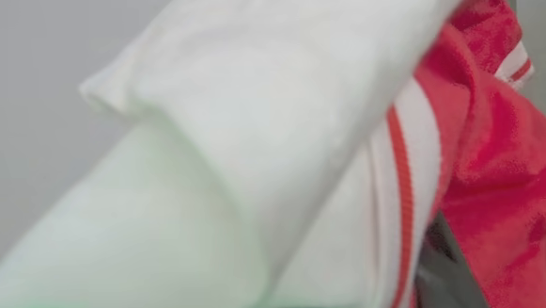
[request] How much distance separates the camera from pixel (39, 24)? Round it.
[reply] 36 cm
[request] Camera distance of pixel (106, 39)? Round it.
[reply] 39 cm
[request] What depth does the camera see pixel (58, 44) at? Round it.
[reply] 38 cm
